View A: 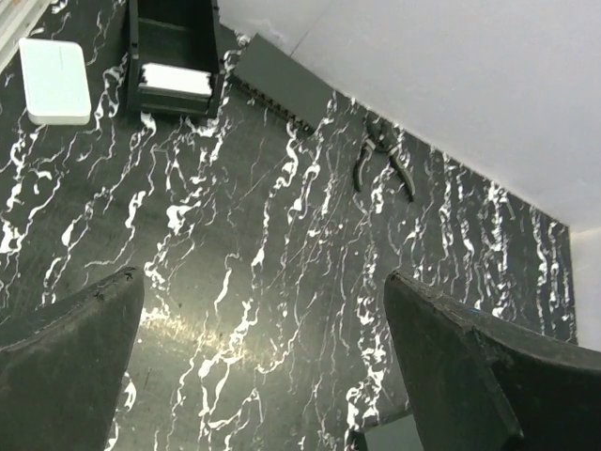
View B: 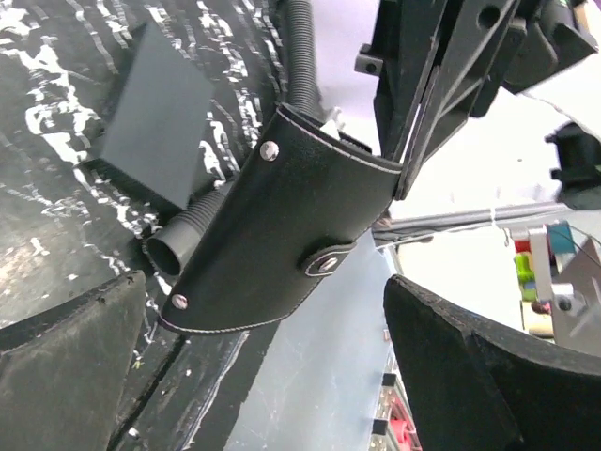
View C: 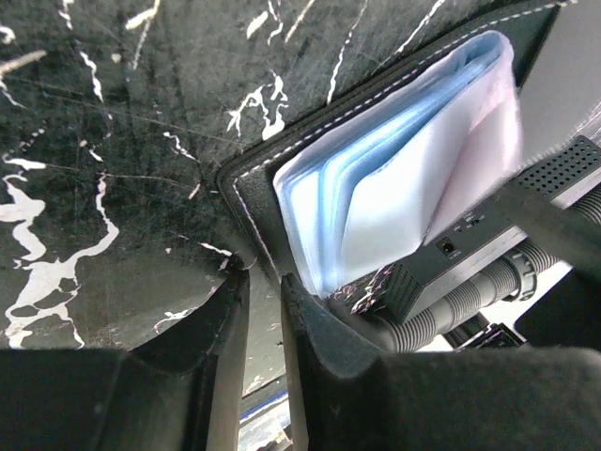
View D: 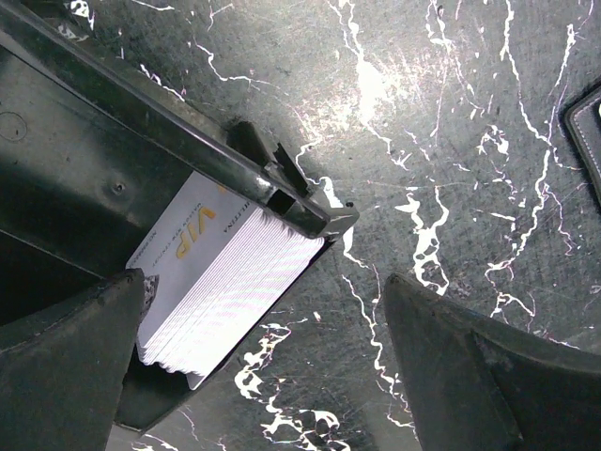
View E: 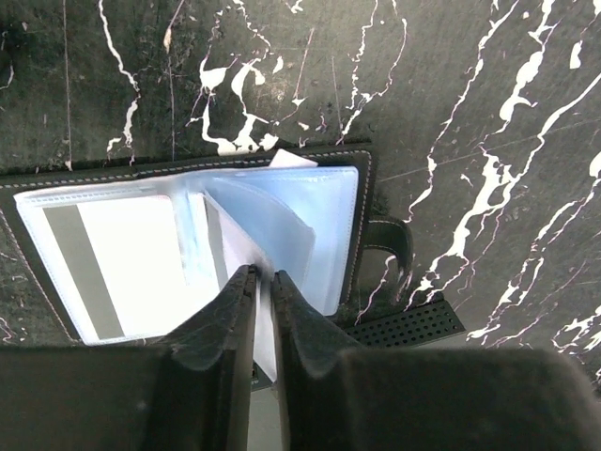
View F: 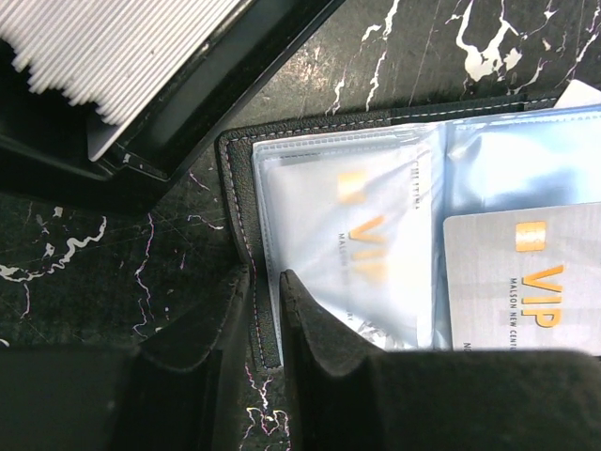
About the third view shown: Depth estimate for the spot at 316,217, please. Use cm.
12.8 centimeters
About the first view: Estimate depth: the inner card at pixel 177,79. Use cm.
51.7 centimeters
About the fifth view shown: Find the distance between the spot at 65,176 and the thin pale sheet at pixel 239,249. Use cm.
7.5 centimeters
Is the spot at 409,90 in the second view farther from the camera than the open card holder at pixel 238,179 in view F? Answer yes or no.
yes
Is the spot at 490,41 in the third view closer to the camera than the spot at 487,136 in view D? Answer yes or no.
yes
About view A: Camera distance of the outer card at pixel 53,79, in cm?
47.2 centimeters
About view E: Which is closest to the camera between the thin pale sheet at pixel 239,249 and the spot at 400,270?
the thin pale sheet at pixel 239,249
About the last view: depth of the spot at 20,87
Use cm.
6.6 centimeters
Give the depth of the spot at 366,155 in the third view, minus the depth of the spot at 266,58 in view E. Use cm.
-2.9 centimeters
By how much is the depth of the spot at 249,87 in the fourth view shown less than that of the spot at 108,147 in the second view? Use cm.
14.4 centimeters
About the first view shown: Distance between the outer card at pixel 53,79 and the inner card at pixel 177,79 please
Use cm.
14.8 centimeters
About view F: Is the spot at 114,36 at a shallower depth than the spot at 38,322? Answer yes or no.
yes
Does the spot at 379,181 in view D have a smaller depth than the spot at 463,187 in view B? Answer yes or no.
yes
